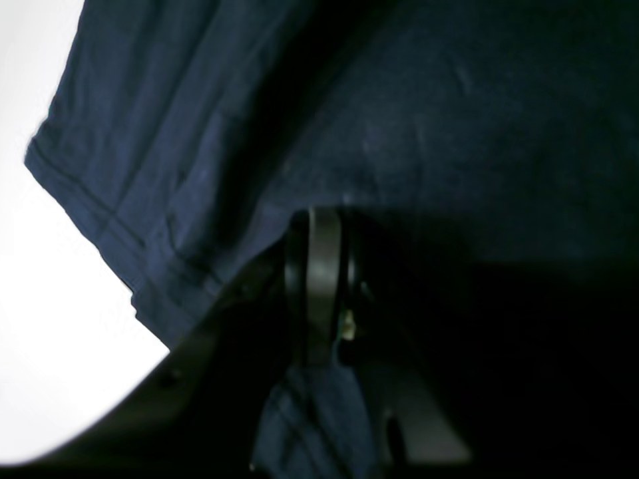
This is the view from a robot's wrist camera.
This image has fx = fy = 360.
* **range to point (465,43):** 11 cm
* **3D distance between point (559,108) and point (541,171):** 2 cm
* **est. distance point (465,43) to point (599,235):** 7 cm
